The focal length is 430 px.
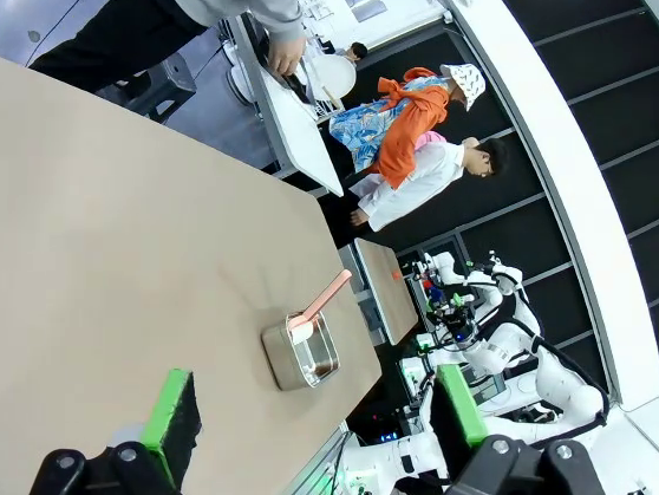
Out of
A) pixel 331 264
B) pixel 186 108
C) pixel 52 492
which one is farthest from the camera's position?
pixel 186 108

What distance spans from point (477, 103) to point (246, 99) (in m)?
2.19

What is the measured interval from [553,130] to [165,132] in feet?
12.36

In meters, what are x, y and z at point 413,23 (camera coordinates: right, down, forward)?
(0.840, -2.186, 3.750)

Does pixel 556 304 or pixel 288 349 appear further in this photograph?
pixel 556 304

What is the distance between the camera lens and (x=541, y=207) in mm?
3724

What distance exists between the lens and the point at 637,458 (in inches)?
92.70

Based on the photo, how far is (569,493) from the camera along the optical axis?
0.257ft

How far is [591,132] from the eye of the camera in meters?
3.36

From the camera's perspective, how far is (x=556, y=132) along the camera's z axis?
347.0 centimetres

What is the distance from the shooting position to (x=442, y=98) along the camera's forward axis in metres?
2.00

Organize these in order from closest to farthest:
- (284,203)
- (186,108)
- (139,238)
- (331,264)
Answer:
(139,238)
(284,203)
(331,264)
(186,108)

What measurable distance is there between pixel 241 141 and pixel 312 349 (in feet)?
8.48

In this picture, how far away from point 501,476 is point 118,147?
0.57m

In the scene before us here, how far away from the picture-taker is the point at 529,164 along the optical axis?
373.8 centimetres

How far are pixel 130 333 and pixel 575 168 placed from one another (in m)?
3.97

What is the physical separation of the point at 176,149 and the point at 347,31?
12.394 ft

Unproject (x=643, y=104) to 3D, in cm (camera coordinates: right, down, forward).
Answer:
(299.3, -136.7, 315.2)

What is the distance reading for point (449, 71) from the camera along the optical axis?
6.871ft

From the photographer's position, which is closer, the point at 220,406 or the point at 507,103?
the point at 220,406

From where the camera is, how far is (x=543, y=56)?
11.338 feet

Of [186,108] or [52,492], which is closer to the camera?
[52,492]

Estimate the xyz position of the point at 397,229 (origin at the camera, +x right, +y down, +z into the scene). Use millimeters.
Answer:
(676, -177, 4231)
